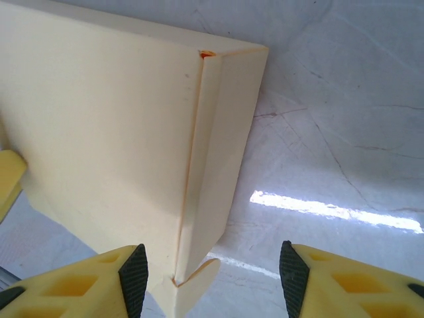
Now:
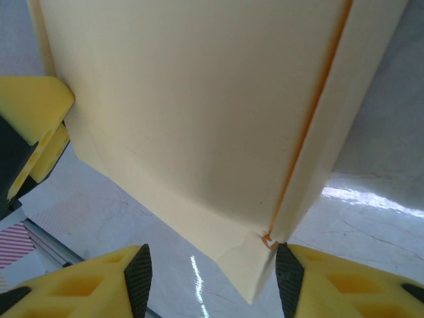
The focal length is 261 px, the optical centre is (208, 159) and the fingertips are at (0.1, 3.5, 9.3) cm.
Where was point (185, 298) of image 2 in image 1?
out of view
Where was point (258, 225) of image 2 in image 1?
[168, 270]
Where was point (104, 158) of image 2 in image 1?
[55, 209]
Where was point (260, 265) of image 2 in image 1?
[174, 298]
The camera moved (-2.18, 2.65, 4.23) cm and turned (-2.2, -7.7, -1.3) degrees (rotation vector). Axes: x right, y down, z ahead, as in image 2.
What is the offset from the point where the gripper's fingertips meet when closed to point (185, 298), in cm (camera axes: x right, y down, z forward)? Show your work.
Same point in image 1: out of view, so can't triangulate
Depth ~ 24.1 cm
Right of the camera = (x - centre x) * depth / focal length = (185 - 208) * 24.1 / 261 = -2.1 cm
Down from the camera = (y - centre y) * depth / focal length = (298 - 159) * 24.1 / 261 = 12.8 cm
Offset = (right, down, depth) - fingertips = (-2.1, 12.8, 24.1) - (0.1, 3.5, 9.3) = (-2.2, 9.3, 14.8) cm
Is that point where the fingertips would close? no
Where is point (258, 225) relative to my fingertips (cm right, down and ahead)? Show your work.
Same point in image 1: (168, 270)
Lens distortion: small
Without the rotation = (168, 270) rotated by (2.2, 7.7, 1.3) degrees = (201, 257)
Shift in x = 201 - 258 = -57 px
Pixels from centre = 201 - 208 = -7 px
Depth = (focal length * move right - pixels from centre * move ahead) / shift = (261 * (-2.18) - (-7) * 4.23) / (-57) = (-568.98 - (-29.61)) / (-57) = -539.37 / (-57) = 9.5 cm
Right of the camera = (x - centre x) * depth / focal length = (258 - 208) * 9.5 / 261 = 1.8 cm
Down from the camera = (y - centre y) * depth / focal length = (225 - 159) * 9.5 / 261 = 2.4 cm
Offset = (right, down, depth) - fingertips = (1.8, 2.4, 9.5) - (0.1, 3.5, 9.3) = (1.7, -1.1, 0.2) cm
Is that point where the fingertips would close? maybe
